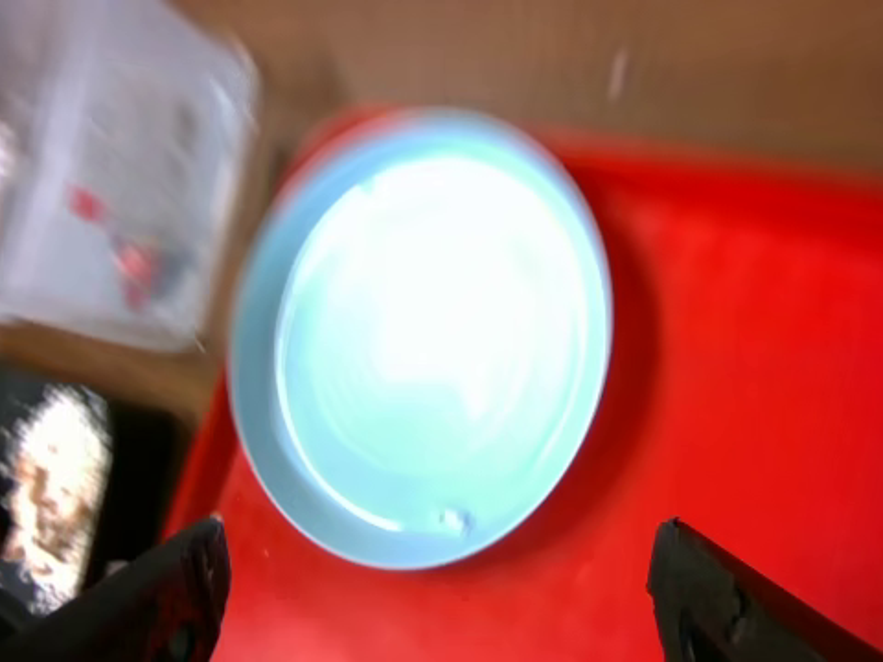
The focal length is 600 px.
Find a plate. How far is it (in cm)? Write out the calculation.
Position in the image: (418, 359)
Endpoints: (383, 568), (459, 112)
Size in the image = √((459 - 383)² + (568 - 112)²) = 462 px
True size ≈ 18.5 cm
Distance = focal length × true size / size in the image = 600 × 18.5 / 462 = 24.0 cm
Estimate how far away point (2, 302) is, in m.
0.254
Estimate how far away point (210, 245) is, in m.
0.330
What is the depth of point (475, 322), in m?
0.247
